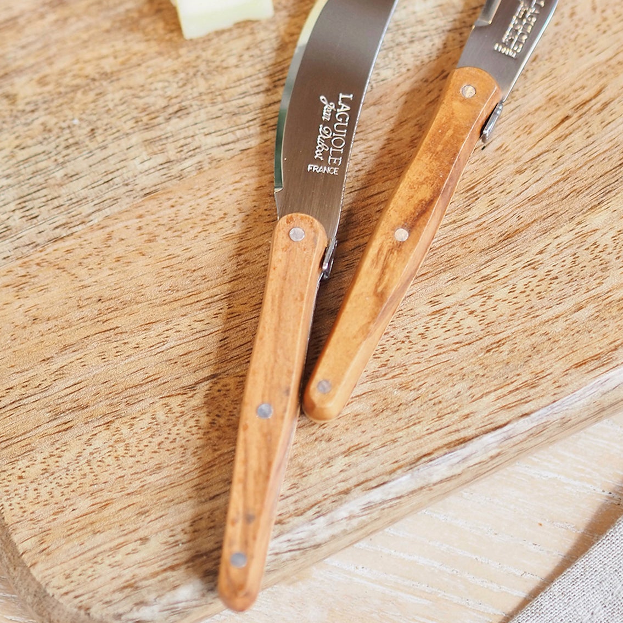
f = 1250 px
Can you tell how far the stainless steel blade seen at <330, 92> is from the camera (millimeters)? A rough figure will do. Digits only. 307
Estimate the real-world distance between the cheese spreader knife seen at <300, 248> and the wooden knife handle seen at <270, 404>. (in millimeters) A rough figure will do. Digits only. 37
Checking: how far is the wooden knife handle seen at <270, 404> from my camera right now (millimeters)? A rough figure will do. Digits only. 268
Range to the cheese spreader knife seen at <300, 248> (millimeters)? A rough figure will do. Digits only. 282
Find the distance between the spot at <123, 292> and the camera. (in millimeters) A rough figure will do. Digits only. 298
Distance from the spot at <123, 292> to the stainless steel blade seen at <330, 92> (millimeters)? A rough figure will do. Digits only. 70
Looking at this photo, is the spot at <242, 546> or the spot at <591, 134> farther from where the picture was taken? spot at <591, 134>
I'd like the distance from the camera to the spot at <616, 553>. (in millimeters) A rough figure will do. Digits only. 285
